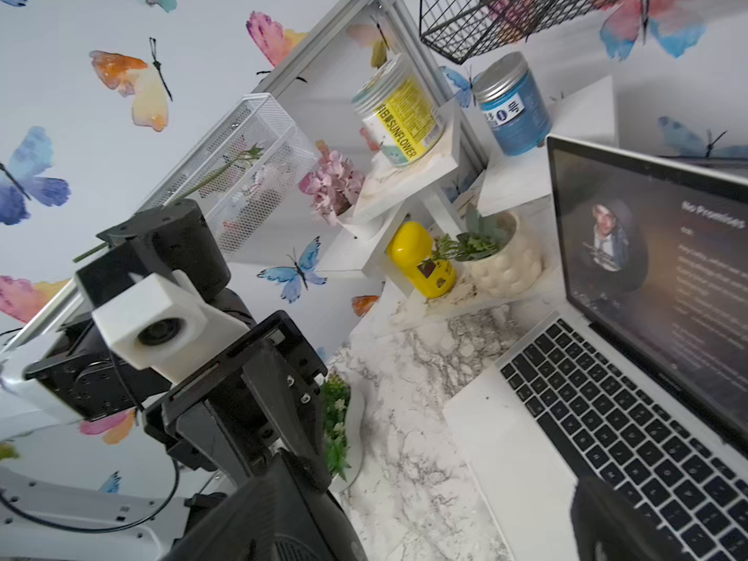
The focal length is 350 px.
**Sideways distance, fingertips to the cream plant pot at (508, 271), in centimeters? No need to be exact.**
12 cm to the right, roughly.

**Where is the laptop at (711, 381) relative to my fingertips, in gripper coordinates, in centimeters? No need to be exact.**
The gripper should go 24 cm to the right, 9 cm down and 16 cm forward.

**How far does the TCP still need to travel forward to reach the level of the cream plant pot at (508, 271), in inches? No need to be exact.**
I'd say 15 in.

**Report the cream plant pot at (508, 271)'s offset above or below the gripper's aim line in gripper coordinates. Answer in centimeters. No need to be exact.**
It's 9 cm down.

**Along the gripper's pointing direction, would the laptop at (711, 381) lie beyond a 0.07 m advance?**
yes

